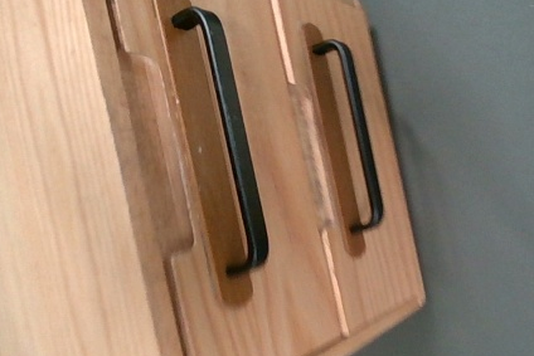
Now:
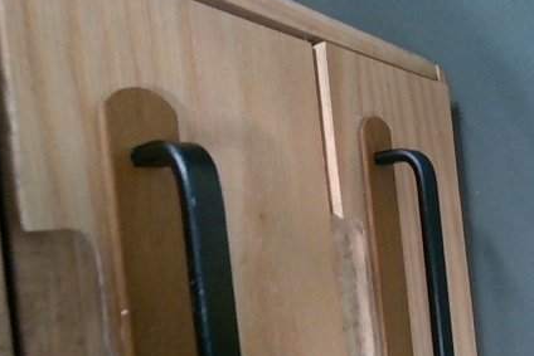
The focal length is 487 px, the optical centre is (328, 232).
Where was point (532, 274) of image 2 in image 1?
[436, 142]
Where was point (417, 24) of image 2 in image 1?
out of view
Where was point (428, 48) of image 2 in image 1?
out of view
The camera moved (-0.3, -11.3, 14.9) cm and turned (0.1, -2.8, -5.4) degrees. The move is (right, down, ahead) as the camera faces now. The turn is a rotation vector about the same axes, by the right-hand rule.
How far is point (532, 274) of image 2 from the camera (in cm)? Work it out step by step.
Same point in image 1: (436, 142)
Lens distortion: small
With the camera's turn undone = (436, 142) rotated by (-0.1, 2.8, 5.4) degrees = (469, 154)
Disparity in y = 154 - 274 = -120 px
Pixels from centre = 154 - 232 = -78 px
Depth = (focal length * move down - pixels from centre * move ahead) / disparity = (487 * (-11.3) - (-78) * 14.9) / (-120) = (-5503.1 - (-1162.2)) / (-120) = -4340.9 / (-120) = 36.2 cm
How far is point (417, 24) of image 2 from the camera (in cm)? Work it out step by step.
Same point in image 1: out of view, so can't triangulate
Depth by eye: about 39.3 cm
